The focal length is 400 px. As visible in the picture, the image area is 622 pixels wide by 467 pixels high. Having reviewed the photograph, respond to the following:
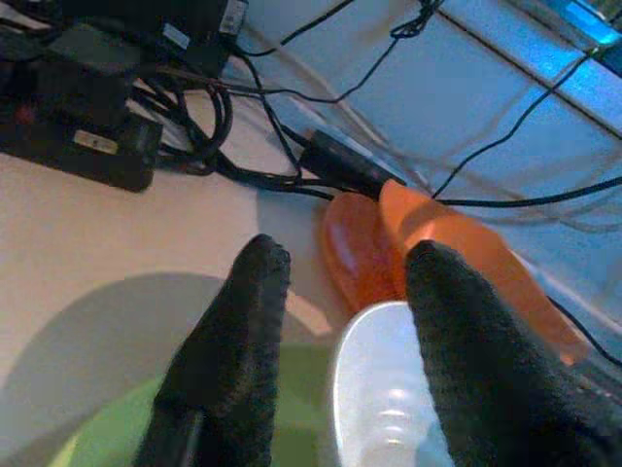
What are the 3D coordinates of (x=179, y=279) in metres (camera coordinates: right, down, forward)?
(-0.084, 0.028, 0.239)

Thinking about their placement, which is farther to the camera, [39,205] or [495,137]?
[495,137]

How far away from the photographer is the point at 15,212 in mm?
214

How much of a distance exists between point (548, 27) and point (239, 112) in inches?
12.68

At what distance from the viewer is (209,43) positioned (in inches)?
15.64

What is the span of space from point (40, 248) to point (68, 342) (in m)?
0.06

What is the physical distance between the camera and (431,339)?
8.0 cm

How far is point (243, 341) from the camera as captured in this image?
0.06 meters

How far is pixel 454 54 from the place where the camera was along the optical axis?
0.41 metres

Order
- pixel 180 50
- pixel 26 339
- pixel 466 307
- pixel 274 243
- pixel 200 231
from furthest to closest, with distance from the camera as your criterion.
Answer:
pixel 180 50 → pixel 200 231 → pixel 26 339 → pixel 274 243 → pixel 466 307

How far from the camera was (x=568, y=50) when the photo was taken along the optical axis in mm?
373

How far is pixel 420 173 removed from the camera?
474 millimetres

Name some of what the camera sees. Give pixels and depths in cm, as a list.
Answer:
- black power strip [78, 146]: 24.3 cm

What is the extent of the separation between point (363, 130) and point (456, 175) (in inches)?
4.72

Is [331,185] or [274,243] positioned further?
[331,185]

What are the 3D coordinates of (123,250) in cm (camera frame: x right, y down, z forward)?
(-11.5, 1.0, 23.4)

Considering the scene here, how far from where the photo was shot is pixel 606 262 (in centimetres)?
46.2

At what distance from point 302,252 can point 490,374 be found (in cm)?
26.4
